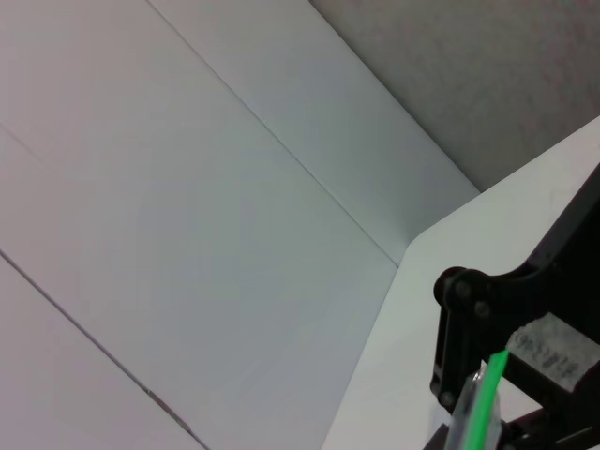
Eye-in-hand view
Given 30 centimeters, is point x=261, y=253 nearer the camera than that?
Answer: No.
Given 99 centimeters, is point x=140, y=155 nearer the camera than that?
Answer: Yes.
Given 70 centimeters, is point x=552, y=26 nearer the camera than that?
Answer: Yes.
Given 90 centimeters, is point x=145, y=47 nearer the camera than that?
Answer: Yes.
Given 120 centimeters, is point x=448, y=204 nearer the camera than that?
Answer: Yes.
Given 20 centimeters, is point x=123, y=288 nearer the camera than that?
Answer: No.
